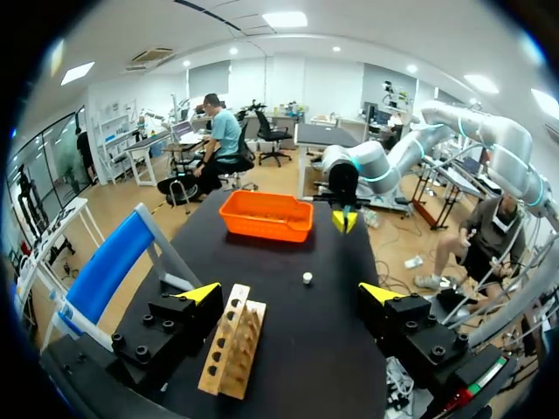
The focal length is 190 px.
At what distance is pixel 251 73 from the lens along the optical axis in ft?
12.845

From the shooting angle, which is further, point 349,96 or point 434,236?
point 349,96

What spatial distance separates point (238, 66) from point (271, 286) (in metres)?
5.722

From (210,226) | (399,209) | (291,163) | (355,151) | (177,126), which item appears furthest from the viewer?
(291,163)

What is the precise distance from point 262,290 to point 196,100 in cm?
631.1

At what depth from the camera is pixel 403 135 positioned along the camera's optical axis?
181.3 cm

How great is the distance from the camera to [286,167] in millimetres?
3040

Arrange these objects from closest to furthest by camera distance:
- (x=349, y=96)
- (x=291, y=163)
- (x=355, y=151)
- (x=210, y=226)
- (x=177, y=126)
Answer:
1. (x=355, y=151)
2. (x=210, y=226)
3. (x=177, y=126)
4. (x=291, y=163)
5. (x=349, y=96)

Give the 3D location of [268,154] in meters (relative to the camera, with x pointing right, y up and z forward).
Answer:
(-0.368, 1.158, 3.222)

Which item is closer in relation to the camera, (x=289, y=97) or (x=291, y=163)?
(x=291, y=163)

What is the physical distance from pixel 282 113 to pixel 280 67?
167.7 cm

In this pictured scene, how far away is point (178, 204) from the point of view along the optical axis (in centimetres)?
128.1

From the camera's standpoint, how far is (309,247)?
58.4cm

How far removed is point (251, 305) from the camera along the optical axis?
401mm

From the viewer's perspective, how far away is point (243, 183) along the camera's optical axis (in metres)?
2.515

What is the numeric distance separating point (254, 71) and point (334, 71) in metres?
2.174

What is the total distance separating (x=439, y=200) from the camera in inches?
100.62

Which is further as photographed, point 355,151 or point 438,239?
point 438,239

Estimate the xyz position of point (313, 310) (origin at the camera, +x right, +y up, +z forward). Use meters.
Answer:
(0.059, -0.224, 0.413)

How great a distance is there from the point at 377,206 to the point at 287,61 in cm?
438.9

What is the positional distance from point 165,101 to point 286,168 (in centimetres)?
434.6

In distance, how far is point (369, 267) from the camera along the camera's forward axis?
20.59 inches

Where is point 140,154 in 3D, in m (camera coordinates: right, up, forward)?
(-3.154, 1.355, 2.823)
